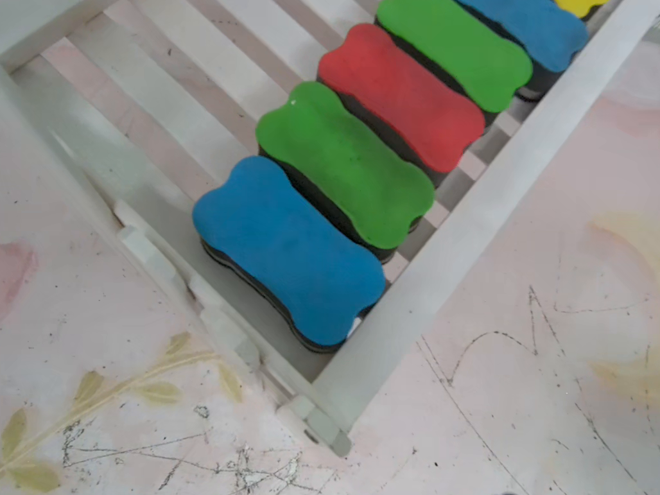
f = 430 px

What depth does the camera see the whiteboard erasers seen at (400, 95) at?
0.182 m
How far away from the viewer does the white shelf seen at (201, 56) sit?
0.192 m
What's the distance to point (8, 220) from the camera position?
0.298 m
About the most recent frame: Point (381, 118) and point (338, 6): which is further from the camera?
point (338, 6)
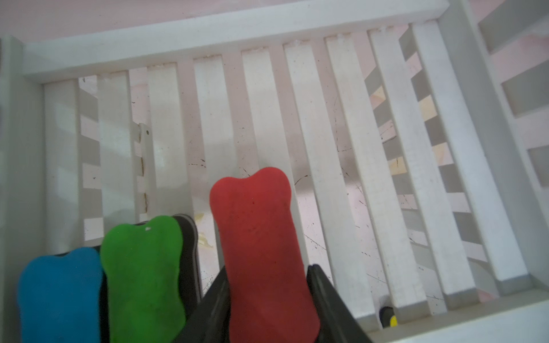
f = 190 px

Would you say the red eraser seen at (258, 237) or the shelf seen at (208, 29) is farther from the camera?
the shelf
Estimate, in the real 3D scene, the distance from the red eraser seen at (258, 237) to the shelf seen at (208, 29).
0.121 m
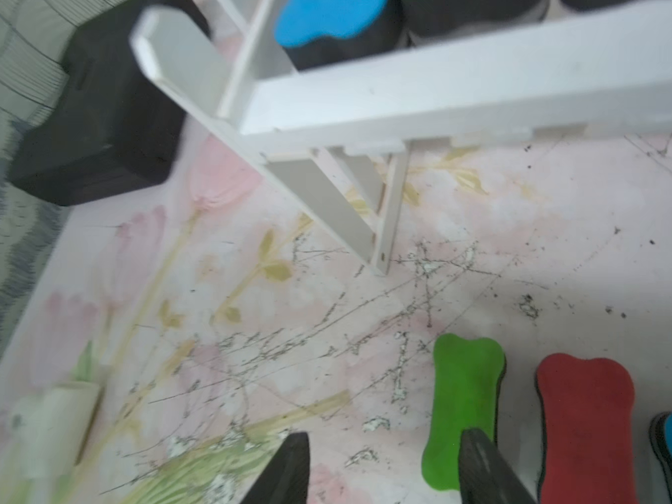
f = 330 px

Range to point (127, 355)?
0.327 m
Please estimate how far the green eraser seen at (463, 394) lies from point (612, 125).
0.133 m
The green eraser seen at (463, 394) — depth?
0.161 m
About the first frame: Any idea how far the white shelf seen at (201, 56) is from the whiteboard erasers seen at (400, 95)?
0.086 m
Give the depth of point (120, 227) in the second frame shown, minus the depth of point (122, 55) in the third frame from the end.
-0.097 m
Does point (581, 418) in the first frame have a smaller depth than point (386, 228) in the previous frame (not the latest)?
no
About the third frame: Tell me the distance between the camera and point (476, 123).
0.078 m
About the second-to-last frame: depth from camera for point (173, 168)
0.116 m
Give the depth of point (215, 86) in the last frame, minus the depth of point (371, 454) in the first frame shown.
-0.169 m
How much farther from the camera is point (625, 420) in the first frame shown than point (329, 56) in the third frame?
0.206 m
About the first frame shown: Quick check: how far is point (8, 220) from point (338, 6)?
0.252 m
